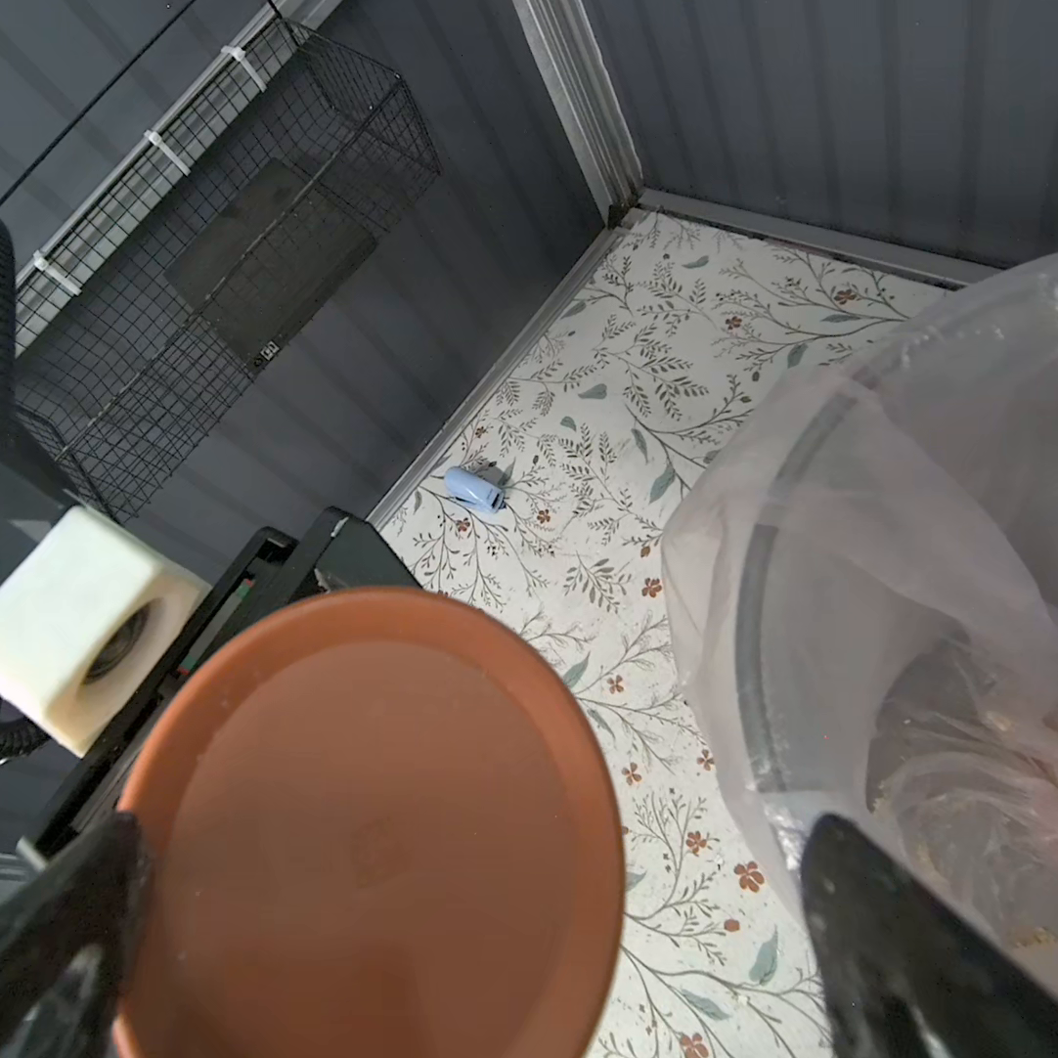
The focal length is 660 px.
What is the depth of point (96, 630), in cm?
11.3
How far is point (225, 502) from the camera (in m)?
0.692
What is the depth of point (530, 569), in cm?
61.0
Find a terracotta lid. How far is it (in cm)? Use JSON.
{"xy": [368, 796], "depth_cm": 10.1}
